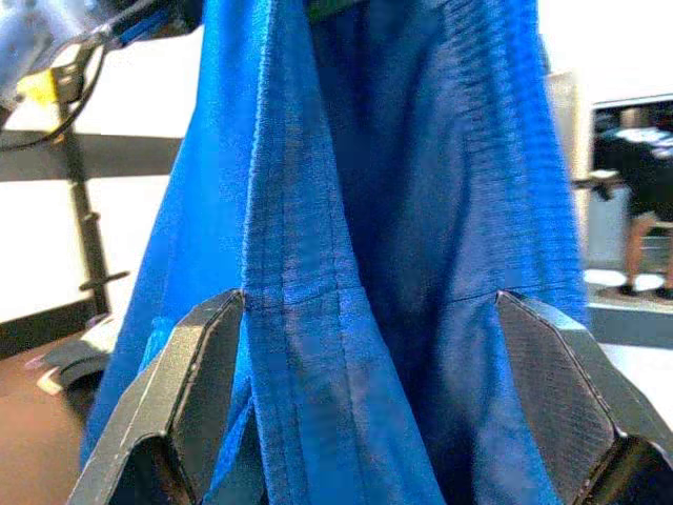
Report the depth value at the spot at (545, 235). Report lengths in centimeters. From the viewpoint of this photo, the spot at (545, 235) is 11.2 centimeters away.
Report the depth value at the spot at (475, 431). Report lengths in centimeters. From the viewpoint of this photo, the spot at (475, 431) is 12.1 centimeters away.
Report the depth value at the spot at (561, 406). Report lengths in centimeters. From the viewpoint of this photo, the spot at (561, 406) is 8.0 centimeters away.
Report the depth value at the spot at (187, 348). Report lengths in centimeters. From the viewpoint of this photo, the spot at (187, 348) is 8.0 centimeters away.
Report the depth value at the spot at (523, 424). Report lengths in centimeters. From the viewpoint of this photo, the spot at (523, 424) is 10.7 centimeters away.
Report the depth value at the spot at (105, 465). Report lengths in centimeters. From the viewpoint of this photo, the spot at (105, 465) is 6.1 centimeters away.
